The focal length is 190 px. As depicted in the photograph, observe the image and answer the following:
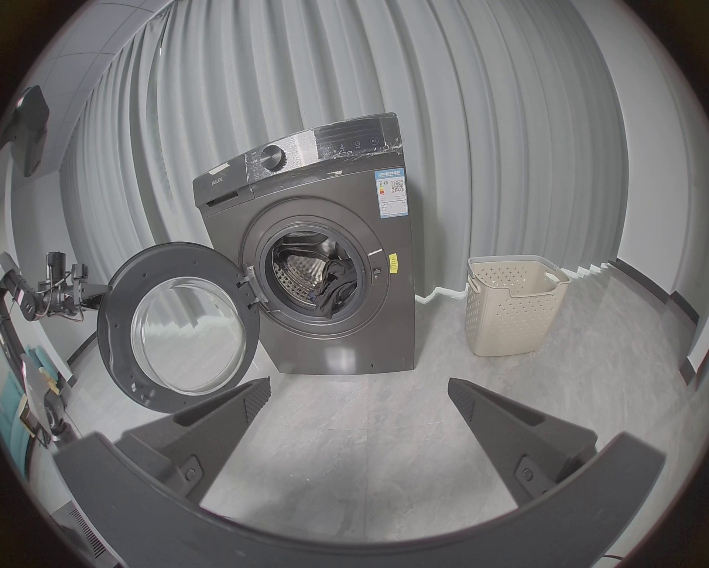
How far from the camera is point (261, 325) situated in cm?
65.5

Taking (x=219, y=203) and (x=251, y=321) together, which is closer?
(x=219, y=203)

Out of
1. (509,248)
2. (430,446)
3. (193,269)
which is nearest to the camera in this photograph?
(193,269)

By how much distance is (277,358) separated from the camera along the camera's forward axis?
74.1cm

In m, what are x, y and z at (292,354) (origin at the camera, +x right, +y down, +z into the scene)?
(-0.249, 0.281, 0.715)

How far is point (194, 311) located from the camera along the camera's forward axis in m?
1.23

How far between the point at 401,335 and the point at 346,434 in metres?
0.39

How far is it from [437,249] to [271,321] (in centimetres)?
94.9

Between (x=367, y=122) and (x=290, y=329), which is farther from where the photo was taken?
(x=290, y=329)

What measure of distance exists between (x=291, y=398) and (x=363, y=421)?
12.41 inches

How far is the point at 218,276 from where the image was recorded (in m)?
0.46

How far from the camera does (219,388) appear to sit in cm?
46.2

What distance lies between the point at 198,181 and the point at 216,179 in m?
0.07

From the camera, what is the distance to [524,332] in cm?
57.6

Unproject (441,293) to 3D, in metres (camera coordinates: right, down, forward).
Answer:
(0.553, 0.060, 1.161)

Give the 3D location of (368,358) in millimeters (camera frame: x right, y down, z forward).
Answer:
(51, 276, 682)

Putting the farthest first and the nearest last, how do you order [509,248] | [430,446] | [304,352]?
[509,248], [304,352], [430,446]

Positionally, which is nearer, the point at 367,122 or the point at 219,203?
the point at 367,122

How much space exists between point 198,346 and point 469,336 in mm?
1657

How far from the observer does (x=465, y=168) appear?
80.2cm

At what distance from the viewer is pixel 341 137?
1.172 feet

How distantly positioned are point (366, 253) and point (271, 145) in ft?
1.18

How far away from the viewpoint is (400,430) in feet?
1.70
